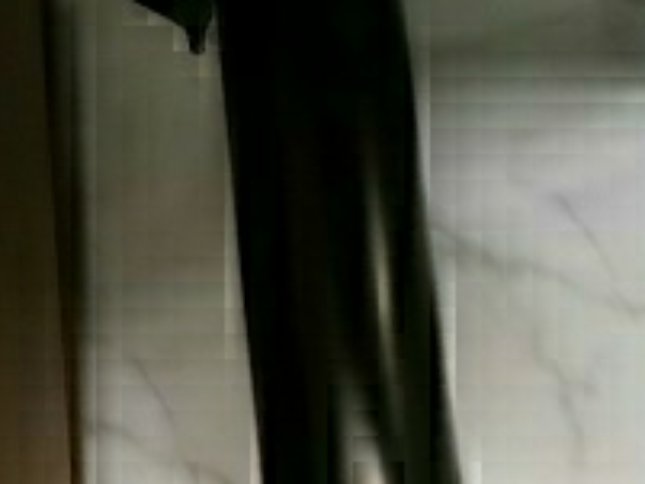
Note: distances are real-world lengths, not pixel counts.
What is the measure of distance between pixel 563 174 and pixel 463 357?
0.04 metres

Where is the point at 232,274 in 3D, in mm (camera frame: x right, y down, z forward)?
(-17, 6, 190)

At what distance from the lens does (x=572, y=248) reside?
187mm

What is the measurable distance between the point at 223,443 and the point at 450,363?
0.04 meters

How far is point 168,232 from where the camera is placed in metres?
0.19

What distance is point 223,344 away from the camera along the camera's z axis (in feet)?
0.62

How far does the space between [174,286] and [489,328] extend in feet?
0.20

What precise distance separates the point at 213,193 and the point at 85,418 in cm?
5.0

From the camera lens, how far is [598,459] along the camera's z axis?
182 mm

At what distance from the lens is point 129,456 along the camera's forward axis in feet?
0.61

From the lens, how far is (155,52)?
196 mm

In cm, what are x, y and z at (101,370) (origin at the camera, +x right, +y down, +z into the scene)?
(-4.3, 2.5, 18.8)

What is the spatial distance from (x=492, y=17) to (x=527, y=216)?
0.04m

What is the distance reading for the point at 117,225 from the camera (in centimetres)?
19.2

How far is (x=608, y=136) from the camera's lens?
0.619ft

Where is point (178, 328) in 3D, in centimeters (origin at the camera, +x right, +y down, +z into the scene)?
(-2.8, 1.7, 18.9)

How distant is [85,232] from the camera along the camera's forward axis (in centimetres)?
19.2

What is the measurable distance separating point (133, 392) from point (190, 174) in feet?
0.14
